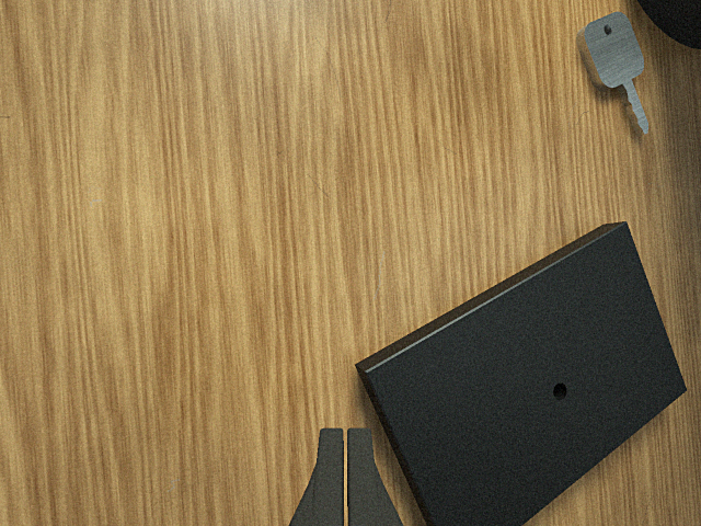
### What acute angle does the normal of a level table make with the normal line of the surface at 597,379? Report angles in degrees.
~0 deg

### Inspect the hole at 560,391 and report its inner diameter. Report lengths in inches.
~0.2 in

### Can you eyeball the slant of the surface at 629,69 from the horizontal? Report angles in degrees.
~0 deg

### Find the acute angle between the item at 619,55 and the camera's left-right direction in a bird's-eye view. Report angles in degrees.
~62 deg

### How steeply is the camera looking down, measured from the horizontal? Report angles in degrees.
~72 deg

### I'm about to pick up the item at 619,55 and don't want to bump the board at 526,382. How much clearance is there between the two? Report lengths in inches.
~1.6 in

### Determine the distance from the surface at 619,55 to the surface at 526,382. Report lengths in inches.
~5.2 in

